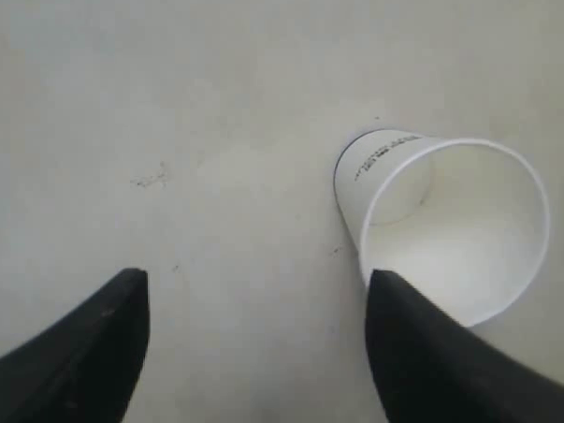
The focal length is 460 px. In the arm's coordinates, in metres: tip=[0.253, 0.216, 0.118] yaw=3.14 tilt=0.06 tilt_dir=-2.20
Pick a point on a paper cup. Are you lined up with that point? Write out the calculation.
Paper cup: at (442, 227)
Where the gripper would land: (250, 168)
Error right in the picture ≈ 0.091 m
Error up in the picture ≈ -0.020 m
Picture right, in the arm's axes = (cos(yaw), sin(yaw)) = (cos(3.14), sin(3.14)) = (-1.000, 0.002)
Picture up, in the arm's axes = (-sin(yaw), cos(yaw)) = (-0.002, -1.000)
Move = error right * picture right + error up * picture up = 0.091 * (-1.000, 0.002) + (-0.020) * (-0.002, -1.000) = (-0.091, 0.020) m
New position = tip + move = (0.253, 0.216) + (-0.091, 0.020) = (0.162, 0.236) m
Distance to move = sqrt((-0.091)^2 + 0.020^2) = 0.093 m
Lined up (within 0.02 m)? 0.093 >= 0.02, so no
